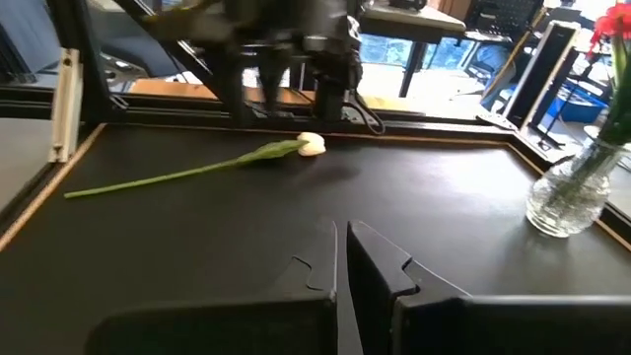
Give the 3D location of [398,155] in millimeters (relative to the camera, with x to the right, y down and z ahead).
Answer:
(124, -37, 528)

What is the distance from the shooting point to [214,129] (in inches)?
20.11

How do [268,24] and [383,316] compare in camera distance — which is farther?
[268,24]

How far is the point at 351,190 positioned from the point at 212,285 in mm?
214

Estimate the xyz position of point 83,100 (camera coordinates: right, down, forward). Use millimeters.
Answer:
(-341, -111, 453)

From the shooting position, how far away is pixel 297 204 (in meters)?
0.394

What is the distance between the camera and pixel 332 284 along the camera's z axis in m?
0.065

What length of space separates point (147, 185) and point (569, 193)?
0.512m

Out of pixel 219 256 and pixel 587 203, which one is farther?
pixel 587 203

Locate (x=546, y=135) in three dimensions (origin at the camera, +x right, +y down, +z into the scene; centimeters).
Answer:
(199.0, -37.8, 284.2)

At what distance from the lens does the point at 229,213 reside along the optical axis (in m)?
0.366

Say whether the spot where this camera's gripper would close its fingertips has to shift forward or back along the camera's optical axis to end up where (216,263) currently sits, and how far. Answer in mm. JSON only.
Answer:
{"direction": "forward", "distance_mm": 198}

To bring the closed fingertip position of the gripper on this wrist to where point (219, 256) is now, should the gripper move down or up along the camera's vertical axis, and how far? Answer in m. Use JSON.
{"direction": "down", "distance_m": 0.059}

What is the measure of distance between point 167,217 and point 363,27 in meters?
0.741

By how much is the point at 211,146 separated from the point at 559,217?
1.564 feet

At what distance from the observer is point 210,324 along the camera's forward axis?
0.117 feet

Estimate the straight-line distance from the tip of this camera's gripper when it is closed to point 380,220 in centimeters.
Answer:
29.2

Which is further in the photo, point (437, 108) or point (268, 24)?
point (437, 108)

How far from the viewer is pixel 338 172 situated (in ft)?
1.525

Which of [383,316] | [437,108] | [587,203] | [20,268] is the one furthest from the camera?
[437,108]

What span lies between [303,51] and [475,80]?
3.004m

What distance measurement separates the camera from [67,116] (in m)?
0.413

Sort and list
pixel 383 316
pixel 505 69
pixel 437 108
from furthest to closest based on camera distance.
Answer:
pixel 505 69, pixel 437 108, pixel 383 316

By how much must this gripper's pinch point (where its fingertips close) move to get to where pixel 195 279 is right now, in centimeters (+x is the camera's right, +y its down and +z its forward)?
(-12.6, 7.4, 18.2)

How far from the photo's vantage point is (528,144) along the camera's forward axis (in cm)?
59.7

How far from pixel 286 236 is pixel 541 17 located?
2.489 m

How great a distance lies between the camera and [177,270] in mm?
296
